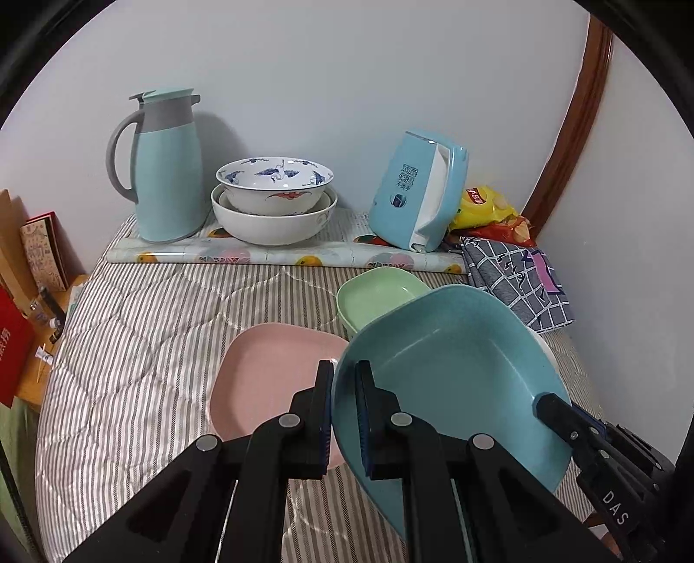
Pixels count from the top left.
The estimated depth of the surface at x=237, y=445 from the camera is 0.070m.
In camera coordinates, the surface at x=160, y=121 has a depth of 0.234m.
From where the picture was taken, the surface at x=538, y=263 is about 0.450m away.
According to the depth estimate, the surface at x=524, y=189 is 0.570m from the camera.
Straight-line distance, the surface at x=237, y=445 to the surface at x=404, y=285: 0.340m.
